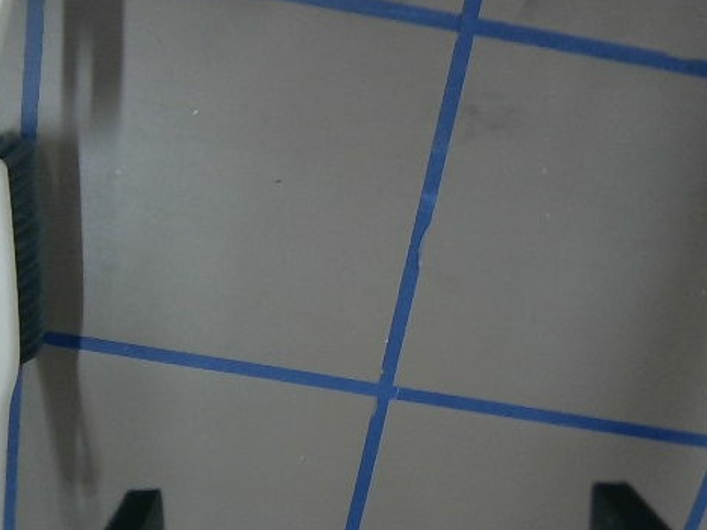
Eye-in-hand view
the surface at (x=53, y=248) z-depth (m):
0.43
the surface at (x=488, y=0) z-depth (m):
0.39
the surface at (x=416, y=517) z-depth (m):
0.50
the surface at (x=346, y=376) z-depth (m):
0.46
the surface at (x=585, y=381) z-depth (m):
0.47
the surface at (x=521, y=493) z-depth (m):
0.50
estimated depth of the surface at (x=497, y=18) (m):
0.40
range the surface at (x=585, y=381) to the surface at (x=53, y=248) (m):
0.35
